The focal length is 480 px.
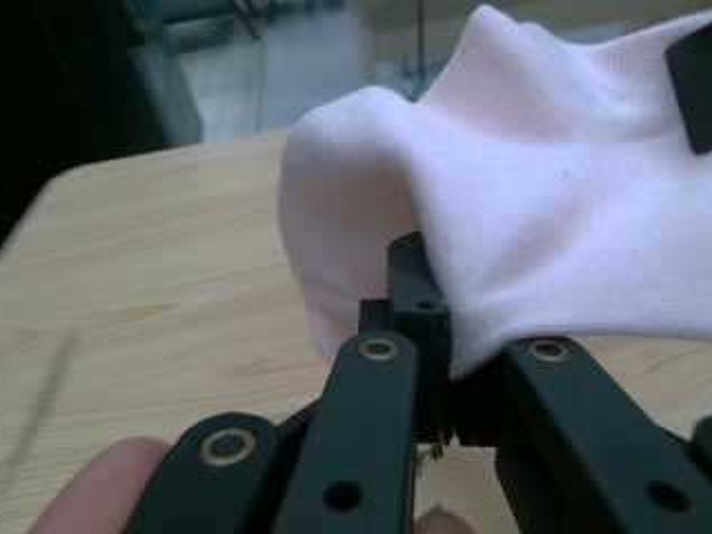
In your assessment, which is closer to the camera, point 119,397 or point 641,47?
point 641,47

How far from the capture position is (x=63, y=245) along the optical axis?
0.32 meters

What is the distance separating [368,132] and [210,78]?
2.53 m

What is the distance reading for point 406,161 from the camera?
0.319 feet

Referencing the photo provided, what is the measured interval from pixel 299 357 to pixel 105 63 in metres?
1.17

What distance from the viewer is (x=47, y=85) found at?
102.8 cm

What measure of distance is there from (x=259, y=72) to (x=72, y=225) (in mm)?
2246

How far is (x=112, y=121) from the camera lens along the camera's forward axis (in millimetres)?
1180

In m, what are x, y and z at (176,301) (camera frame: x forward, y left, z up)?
(0.261, 0.094, -0.018)

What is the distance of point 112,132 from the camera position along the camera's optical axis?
3.890 feet

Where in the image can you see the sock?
(604,223)

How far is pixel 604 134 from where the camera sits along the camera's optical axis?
93 millimetres

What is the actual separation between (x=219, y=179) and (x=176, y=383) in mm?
180

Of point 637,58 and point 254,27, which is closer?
point 637,58

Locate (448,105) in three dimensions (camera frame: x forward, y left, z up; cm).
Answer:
(11.1, -2.2, 3.8)

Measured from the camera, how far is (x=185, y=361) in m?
0.23

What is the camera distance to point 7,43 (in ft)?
3.11

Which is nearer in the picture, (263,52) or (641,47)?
(641,47)
